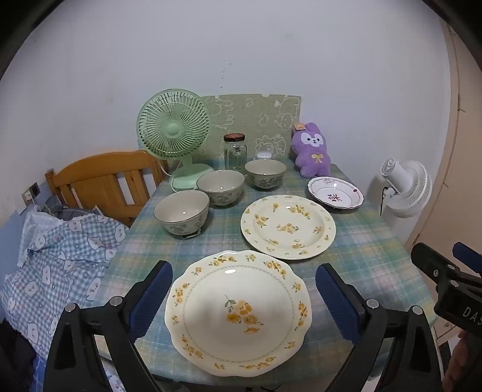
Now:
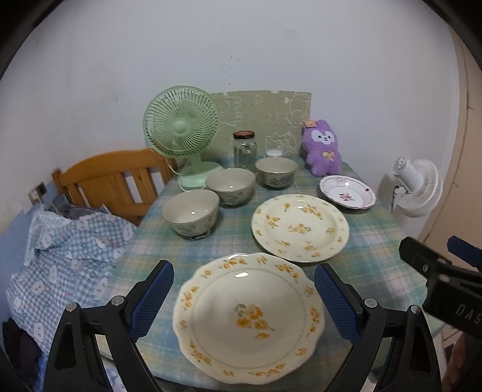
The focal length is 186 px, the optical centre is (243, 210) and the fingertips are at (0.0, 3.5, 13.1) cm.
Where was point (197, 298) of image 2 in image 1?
[188, 294]
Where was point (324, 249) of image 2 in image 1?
[311, 247]
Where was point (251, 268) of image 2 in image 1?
[240, 265]
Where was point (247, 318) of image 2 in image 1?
[237, 314]
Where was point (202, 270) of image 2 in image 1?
[193, 267]
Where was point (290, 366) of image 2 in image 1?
[279, 359]
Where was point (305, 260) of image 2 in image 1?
[293, 257]
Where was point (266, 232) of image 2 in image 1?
[254, 231]
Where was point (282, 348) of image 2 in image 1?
[271, 342]
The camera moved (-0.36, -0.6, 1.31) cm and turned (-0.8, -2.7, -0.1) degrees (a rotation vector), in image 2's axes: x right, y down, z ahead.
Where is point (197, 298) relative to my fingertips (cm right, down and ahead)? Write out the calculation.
Same point in image 1: (188, 294)
Lens distortion: too large to triangulate
Depth ≈ 26.0 cm
Right of the camera ≈ -7.1 cm
Down from the camera ≈ 13.7 cm
From the fingertips = (right, down, depth) − fingertips = (-7.1, 13.7, 26.0) − (0.0, 3.5, 13.1) = (-7.1, 10.2, 12.9) cm
Between the fingers? no
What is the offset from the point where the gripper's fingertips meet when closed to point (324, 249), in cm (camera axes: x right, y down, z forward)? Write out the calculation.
Same point in image 1: (311, 247)
Lens distortion: small
With the camera's turn undone = (311, 247) rotated by (0.8, 2.7, 0.1) degrees = (321, 245)
Shift in y = 245 − 249 = -4 px, too small to triangulate
Depth ≈ 30.1 cm
Right of the camera ≈ 14.4 cm
Down from the camera ≈ 6.9 cm
From the fingertips = (right, down, depth) − fingertips = (14.4, 6.9, 30.1) − (0.0, 3.5, 13.1) = (14.4, 3.4, 17.0) cm
Between the fingers? no
